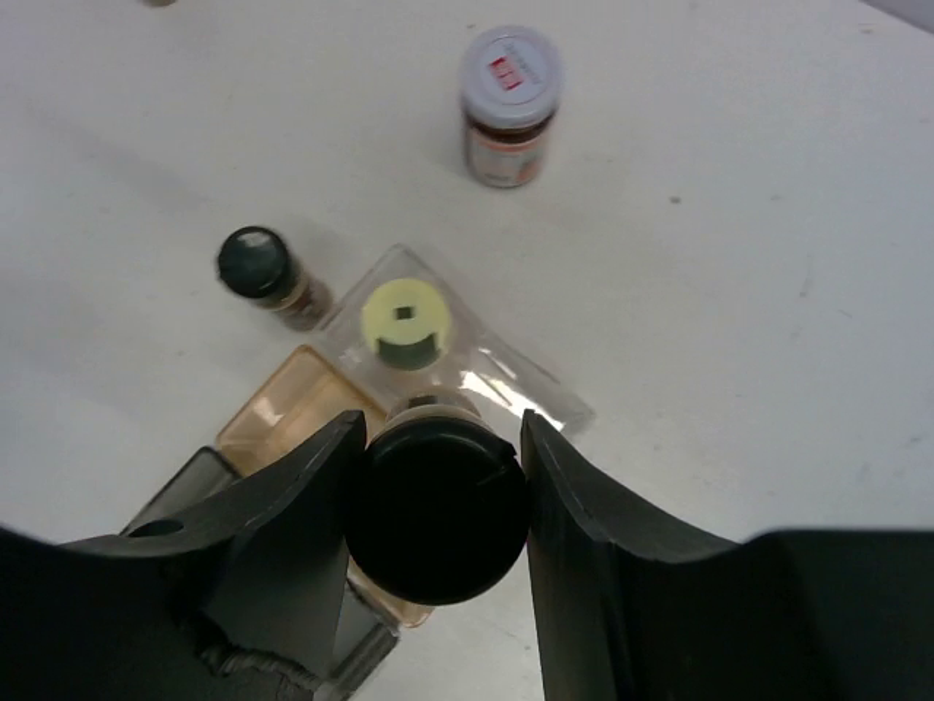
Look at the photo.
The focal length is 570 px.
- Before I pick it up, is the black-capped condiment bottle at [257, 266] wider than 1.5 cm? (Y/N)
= Y.
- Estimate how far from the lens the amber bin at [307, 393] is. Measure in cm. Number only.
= 40.2
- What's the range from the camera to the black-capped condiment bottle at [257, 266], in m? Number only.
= 0.308
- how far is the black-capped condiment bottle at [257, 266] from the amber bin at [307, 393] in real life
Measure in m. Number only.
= 0.120
